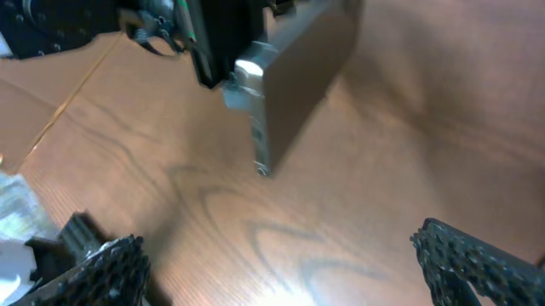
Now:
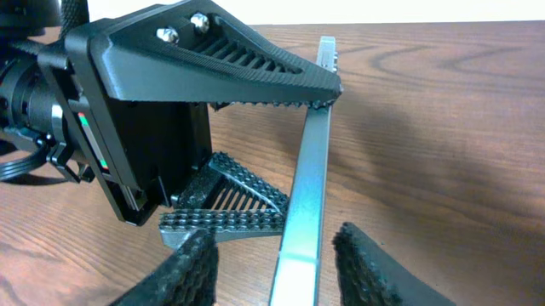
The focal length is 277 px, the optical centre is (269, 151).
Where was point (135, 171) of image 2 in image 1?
[207, 43]
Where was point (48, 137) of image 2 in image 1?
[161, 17]
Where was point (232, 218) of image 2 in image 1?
hidden
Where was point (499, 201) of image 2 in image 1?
out of view
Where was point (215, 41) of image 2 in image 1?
moved
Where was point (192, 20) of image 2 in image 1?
out of view
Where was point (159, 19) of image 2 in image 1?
moved
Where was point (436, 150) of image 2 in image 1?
[502, 92]
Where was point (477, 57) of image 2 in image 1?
out of view
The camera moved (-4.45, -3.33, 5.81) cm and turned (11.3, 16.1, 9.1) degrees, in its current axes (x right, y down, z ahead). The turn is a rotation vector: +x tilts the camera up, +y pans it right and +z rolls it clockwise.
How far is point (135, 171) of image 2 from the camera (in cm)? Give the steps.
Match in image 1: (207, 43)
Lens distortion: small
Corrected for the turn = (207, 43) rotated by (-11.3, -16.1, -9.1) degrees = (110, 112)
Parallax in y = 112 - 171 = -59 px
Pixels from centre = 112 - 151 = -39 px
Depth = (focal length × move down - pixels from centre × move ahead) / parallax = (277 × (-3.33) - (-39) × 5.81) / (-59) = (-922.41 - (-226.59)) / (-59) = -695.82 / (-59) = 11.8 cm
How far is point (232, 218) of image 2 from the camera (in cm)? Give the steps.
Match in image 1: hidden, so can't triangulate
Depth ≈ 14.7 cm
